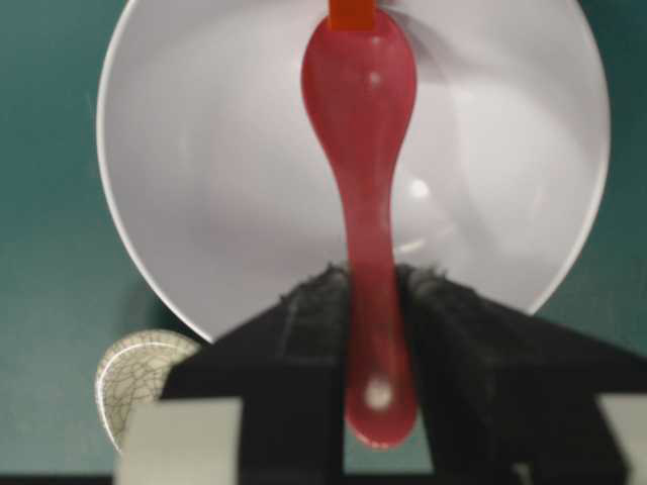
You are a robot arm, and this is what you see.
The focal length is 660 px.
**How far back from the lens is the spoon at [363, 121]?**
Roughly 6.3 in.

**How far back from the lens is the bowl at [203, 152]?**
Roughly 9.5 in.

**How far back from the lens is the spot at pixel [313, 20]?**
Roughly 9.2 in.

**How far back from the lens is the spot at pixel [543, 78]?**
Roughly 8.0 in.

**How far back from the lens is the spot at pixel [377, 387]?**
Roughly 5.6 in.

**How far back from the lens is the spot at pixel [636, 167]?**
Roughly 9.9 in.

